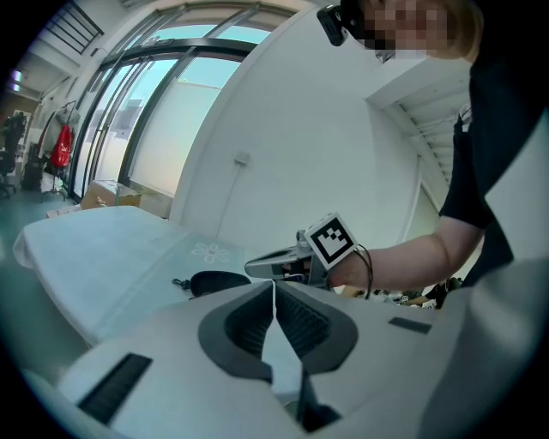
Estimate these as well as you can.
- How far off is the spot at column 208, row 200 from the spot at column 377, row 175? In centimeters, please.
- around 147 cm
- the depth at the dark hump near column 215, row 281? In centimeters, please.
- around 32 cm
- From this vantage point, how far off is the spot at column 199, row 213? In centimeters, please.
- around 86 cm
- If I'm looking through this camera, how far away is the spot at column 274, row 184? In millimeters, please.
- around 899 mm
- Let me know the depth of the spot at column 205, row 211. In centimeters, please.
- around 86 cm
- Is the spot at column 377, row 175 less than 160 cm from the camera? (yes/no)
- yes
